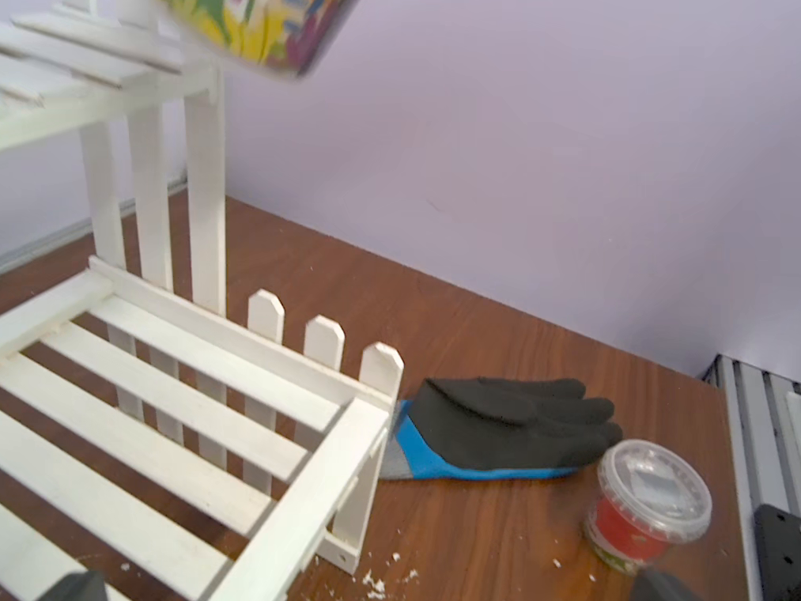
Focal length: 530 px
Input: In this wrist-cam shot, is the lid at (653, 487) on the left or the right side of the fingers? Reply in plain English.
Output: From what I can see, right.
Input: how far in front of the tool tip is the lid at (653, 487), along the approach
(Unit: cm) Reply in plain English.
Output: Approximately 21.0 cm.
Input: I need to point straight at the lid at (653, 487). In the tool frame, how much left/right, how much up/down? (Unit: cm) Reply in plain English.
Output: Move the gripper 21.1 cm to the right and 19.9 cm down.
